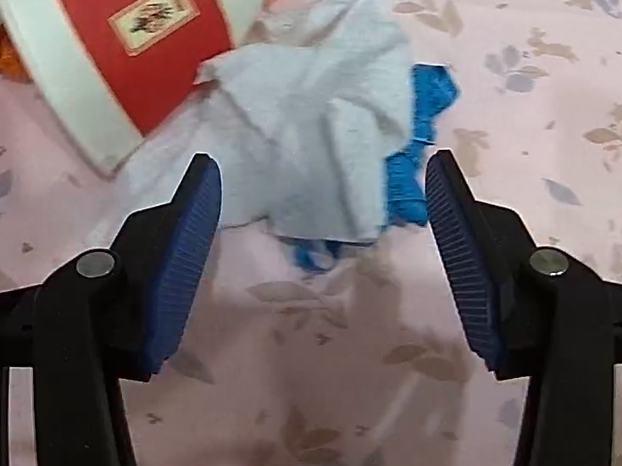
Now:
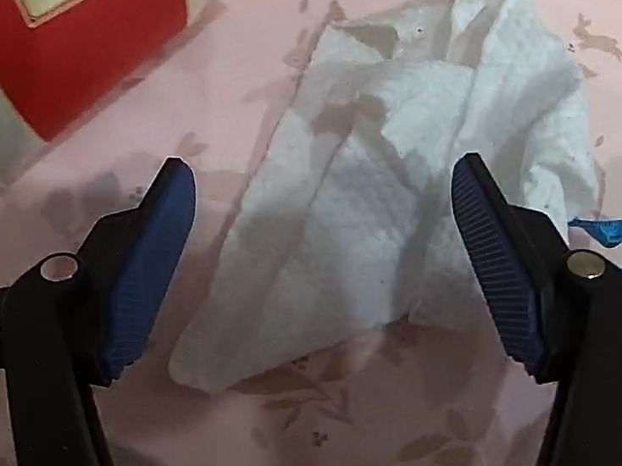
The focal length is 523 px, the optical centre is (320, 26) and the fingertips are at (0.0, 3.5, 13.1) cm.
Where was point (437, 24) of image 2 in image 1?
[411, 43]
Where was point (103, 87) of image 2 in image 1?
[177, 94]
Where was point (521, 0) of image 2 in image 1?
[480, 21]
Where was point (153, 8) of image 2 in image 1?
[208, 39]
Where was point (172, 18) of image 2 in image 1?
[221, 45]
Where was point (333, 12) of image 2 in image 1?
[330, 37]
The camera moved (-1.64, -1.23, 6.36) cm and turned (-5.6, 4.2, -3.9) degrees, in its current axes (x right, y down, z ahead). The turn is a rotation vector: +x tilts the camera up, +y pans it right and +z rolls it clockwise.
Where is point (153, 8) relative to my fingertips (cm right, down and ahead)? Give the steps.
In image 1: (208, 39)
Lens distortion: small
Corrected for the turn = (208, 39) rotated by (5.6, -4.2, 3.9) degrees = (168, -22)
Disparity in y = -22 - 8 = -30 px
Pixels from centre = -22 - 26 = -48 px
Depth = (focal length * move down - pixels from centre * move ahead) / disparity = (523 * (-1.23) - (-48) * 6.36) / (-30) = (-643.29 - (-305.28)) / (-30) = -338.01 / (-30) = 11.3 cm
Right of the camera = (x - centre x) * depth / focal length = (153 - 320) * 11.3 / 523 = -3.6 cm
Down from the camera = (y - centre y) * depth / focal length = (8 - 26) * 11.3 / 523 = -0.4 cm
From the fingertips = (right, down, depth) - fingertips = (-3.6, -0.4, 11.3) - (0.0, 3.5, 13.1) = (-3.6, -3.9, -1.8) cm
Would the fingertips close on that exact spot? no
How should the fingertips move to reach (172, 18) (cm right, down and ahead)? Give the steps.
In image 1: (221, 45)
Lens distortion: small
Corrected for the turn = (221, 45) rotated by (5.6, -4.2, 3.9) degrees = (181, -14)
Disparity in y = -14 - 18 = -32 px
Pixels from centre = -14 - 26 = -40 px
Depth = (focal length * move down - pixels from centre * move ahead) / disparity = (523 * (-1.23) - (-40) * 6.36) / (-32) = (-643.29 - (-254.4)) / (-32) = -388.89 / (-32) = 12.2 cm
Right of the camera = (x - centre x) * depth / focal length = (172 - 320) * 12.2 / 523 = -3.5 cm
Down from the camera = (y - centre y) * depth / focal length = (18 - 26) * 12.2 / 523 = -0.2 cm
From the fingertips = (right, down, depth) - fingertips = (-3.5, -0.2, 12.2) - (0.0, 3.5, 13.1) = (-3.5, -3.7, -0.9) cm
Would the fingertips close on that exact spot? no
